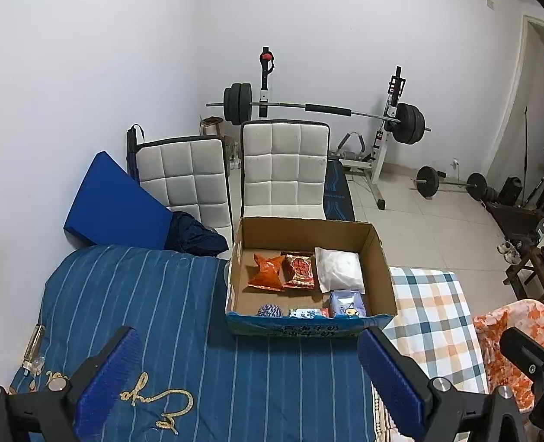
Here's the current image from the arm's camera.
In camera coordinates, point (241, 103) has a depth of 167.6cm.
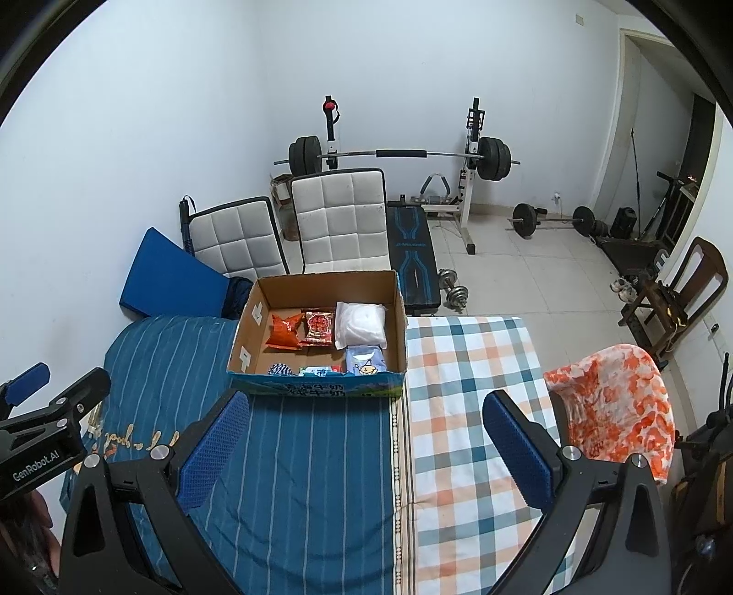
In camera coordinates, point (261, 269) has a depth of 114.8cm.
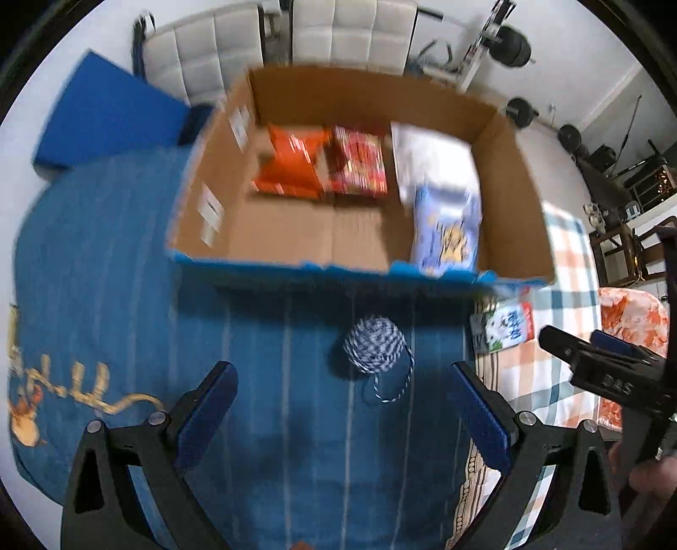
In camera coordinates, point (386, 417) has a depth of 25.3cm.
